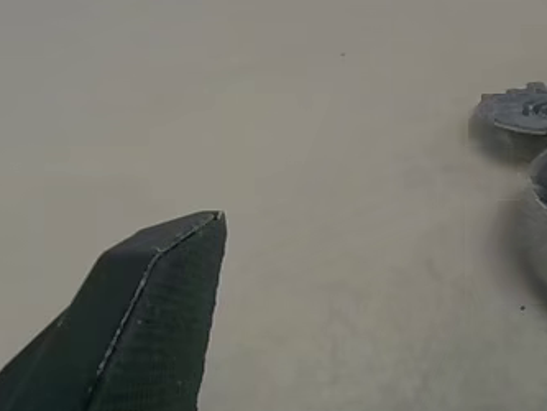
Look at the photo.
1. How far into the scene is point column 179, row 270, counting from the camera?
8 centimeters
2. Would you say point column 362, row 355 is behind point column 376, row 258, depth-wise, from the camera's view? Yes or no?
No
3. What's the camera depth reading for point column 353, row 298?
20 centimeters
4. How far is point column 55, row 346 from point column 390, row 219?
18 centimeters
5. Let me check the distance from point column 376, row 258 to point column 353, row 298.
2 centimeters
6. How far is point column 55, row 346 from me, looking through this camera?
7 centimeters
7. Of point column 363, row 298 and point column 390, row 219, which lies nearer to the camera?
Point column 363, row 298
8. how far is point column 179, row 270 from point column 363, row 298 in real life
13 centimeters
